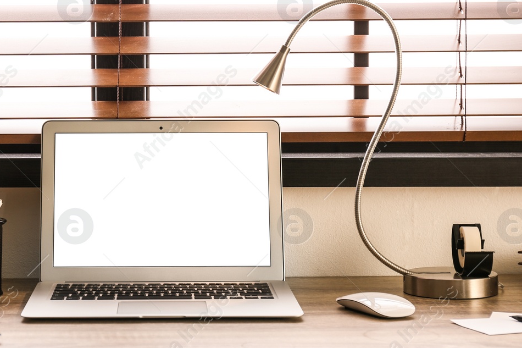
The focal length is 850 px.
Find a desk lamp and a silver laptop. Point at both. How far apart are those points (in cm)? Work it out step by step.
Desk lamp: at (411, 276), depth ≈ 112.8 cm
Silver laptop: at (161, 221), depth ≈ 116.2 cm
Gap across the image ≈ 33.8 cm
Depth gap = 116.2 - 112.8 = 3.4 cm
Total distance = √(gap across the image² + depth gap²) = √(33.8² + 3.4²) = 34.0 cm
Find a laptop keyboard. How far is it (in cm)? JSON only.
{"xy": [162, 291], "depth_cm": 109.1}
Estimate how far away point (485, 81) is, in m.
1.281
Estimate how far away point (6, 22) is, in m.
1.283
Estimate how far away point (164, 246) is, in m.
1.157
